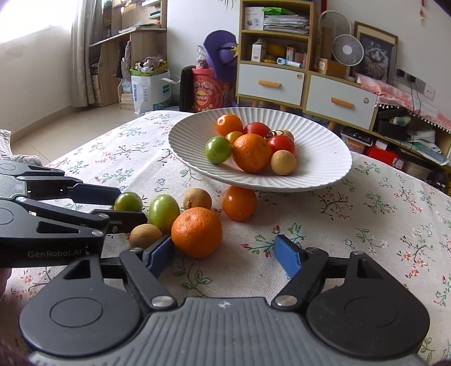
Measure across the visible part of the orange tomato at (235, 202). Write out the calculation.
Actual span ≈ 2.7 cm
Opposite edges: (222, 200), (255, 207)
Apparent span = √((255 − 222)² + (207 − 200)²) = 34 px
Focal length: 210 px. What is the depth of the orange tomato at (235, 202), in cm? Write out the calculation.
Depth = focal length × actual span / apparent span = 210 × 2.7 / 34 = 16.7 cm
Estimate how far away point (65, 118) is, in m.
1.50
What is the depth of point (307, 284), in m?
0.06
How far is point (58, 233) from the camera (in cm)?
8.0
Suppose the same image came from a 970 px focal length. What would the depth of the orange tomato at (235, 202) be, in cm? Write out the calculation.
Depth = focal length × actual span / apparent span = 970 × 2.7 / 34 = 77.0 cm
